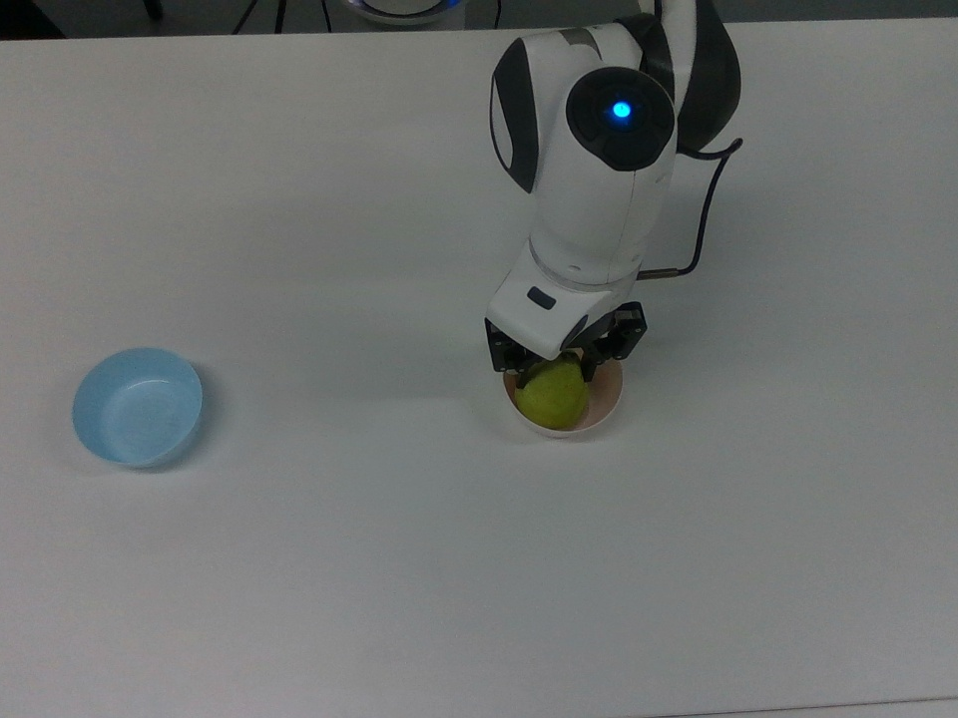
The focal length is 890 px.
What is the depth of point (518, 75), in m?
0.61
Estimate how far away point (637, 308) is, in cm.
78.0
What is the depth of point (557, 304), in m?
0.65
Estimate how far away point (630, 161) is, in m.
0.54
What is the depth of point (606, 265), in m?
0.62
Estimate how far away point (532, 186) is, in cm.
63.4
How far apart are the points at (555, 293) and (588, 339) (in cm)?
9.1
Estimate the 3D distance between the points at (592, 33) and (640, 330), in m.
0.26
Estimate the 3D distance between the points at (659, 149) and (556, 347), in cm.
16.5
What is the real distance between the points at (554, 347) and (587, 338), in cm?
8.9
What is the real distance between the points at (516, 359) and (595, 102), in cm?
30.8
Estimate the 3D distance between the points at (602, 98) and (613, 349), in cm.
31.0
